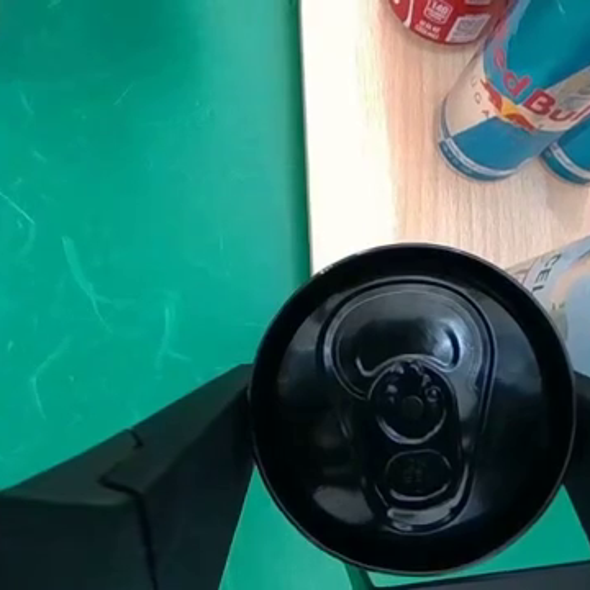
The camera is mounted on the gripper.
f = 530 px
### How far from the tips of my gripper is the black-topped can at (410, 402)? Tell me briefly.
Roughly 1.8 centimetres.

